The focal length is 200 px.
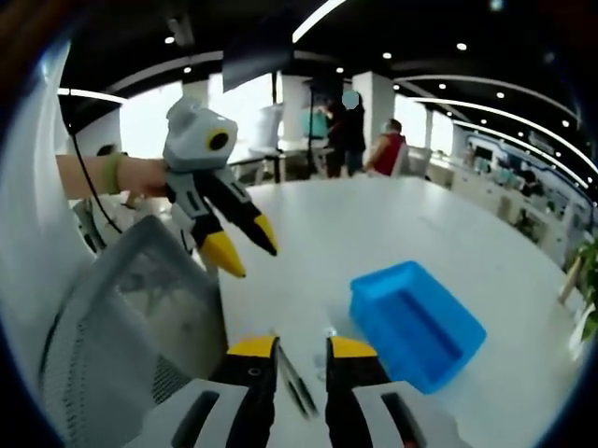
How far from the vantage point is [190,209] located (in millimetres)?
164

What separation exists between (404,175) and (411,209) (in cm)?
110.4

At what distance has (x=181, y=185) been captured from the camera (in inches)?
6.64

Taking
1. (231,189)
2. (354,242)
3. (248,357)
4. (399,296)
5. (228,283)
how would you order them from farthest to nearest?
(354,242) → (228,283) → (399,296) → (231,189) → (248,357)

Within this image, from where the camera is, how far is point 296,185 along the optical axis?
76.6 cm

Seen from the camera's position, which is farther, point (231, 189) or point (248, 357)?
point (231, 189)

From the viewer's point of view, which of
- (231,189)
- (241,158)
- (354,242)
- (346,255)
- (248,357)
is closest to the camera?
(248,357)

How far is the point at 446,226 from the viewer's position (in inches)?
19.38

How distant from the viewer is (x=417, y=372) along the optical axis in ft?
0.425

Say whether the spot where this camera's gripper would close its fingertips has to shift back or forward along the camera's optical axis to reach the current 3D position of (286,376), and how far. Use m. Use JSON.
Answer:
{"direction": "forward", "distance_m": 0.052}

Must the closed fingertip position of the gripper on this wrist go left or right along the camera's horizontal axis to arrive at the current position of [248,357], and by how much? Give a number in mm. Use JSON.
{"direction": "left", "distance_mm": 28}

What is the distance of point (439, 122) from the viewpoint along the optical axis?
3904 millimetres

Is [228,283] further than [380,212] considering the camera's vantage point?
No

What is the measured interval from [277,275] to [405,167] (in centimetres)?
158.6

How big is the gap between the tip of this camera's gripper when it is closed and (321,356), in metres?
0.107

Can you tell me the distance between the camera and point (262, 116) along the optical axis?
84.1 centimetres

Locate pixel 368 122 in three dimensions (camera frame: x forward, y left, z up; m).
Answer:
(3.071, -1.247, 2.163)

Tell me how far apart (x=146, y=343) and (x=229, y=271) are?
16.1cm

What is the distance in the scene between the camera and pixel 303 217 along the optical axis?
20.31 inches

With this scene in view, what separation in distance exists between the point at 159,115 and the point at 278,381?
14.613 feet

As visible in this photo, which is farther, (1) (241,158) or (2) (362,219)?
(1) (241,158)

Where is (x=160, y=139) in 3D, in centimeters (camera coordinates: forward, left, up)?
(281.8, 278.7, 197.4)

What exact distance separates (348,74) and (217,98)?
9.026 feet

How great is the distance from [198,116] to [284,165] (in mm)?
2738

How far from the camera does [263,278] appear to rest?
31.6 cm

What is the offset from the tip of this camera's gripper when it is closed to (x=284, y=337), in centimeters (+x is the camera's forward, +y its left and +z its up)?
(9.8, 2.5, -5.9)

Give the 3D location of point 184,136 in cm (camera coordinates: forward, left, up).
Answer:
(15.0, 11.4, 10.0)
